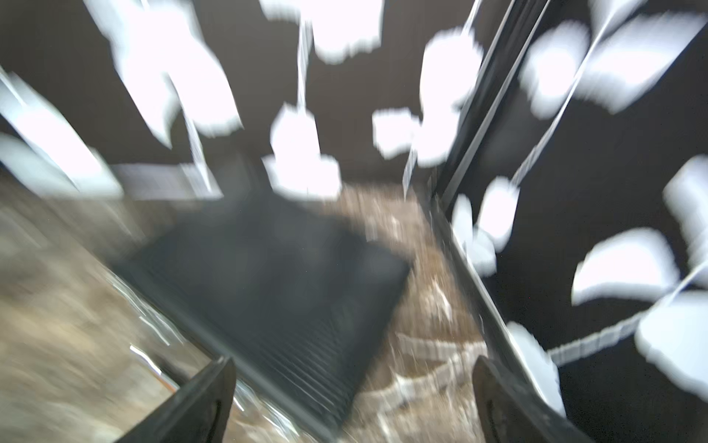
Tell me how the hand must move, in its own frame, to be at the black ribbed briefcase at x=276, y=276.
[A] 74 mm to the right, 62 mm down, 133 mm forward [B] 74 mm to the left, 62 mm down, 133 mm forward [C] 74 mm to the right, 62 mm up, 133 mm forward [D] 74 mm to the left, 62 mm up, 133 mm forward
B
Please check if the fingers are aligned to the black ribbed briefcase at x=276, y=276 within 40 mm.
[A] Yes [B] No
B
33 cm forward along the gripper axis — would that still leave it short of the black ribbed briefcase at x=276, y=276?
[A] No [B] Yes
A
